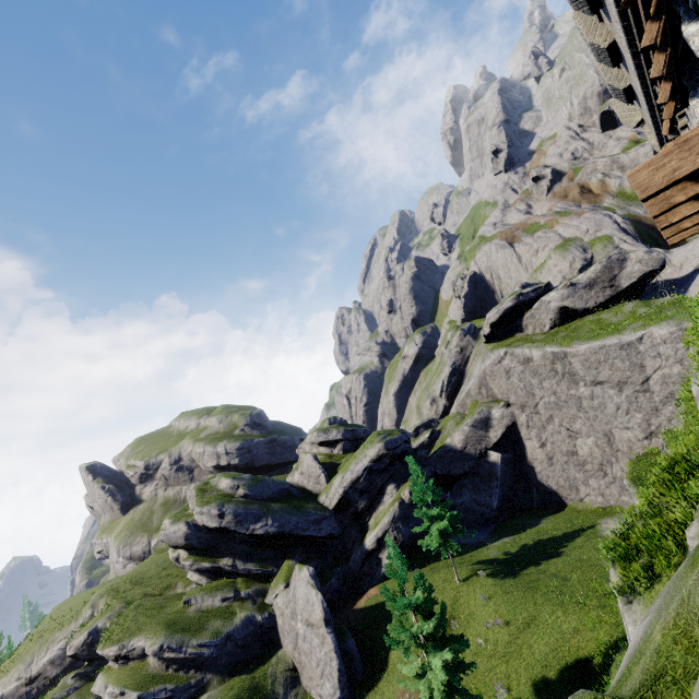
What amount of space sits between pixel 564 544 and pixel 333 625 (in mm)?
20658

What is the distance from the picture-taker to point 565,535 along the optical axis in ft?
102

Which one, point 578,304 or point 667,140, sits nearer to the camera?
point 667,140

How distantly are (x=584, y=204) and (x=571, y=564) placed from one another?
6241cm

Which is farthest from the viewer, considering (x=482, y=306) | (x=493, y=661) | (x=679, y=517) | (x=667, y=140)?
(x=482, y=306)

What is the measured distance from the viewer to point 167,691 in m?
27.0

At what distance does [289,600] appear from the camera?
30484 mm

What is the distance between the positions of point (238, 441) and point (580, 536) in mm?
49215

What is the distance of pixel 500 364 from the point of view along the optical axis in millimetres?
40281

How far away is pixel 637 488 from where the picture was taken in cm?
2456

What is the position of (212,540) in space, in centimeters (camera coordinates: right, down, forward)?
(-1425, 1982, 3634)

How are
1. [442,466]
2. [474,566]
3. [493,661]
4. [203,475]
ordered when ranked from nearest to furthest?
[493,661] → [474,566] → [442,466] → [203,475]

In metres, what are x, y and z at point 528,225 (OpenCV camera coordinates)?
(33.98, -23.59, 66.50)

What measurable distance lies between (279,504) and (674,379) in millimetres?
36733

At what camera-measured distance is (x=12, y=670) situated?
37.8 m

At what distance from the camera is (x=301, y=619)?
2853 centimetres

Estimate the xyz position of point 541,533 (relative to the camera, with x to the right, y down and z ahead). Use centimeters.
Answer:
(1818, 1746, 3316)

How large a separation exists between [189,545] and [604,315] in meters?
48.7

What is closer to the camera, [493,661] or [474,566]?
[493,661]

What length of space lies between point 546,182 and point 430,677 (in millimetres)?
84224

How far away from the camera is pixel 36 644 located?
38812 millimetres

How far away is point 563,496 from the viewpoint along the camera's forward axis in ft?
123
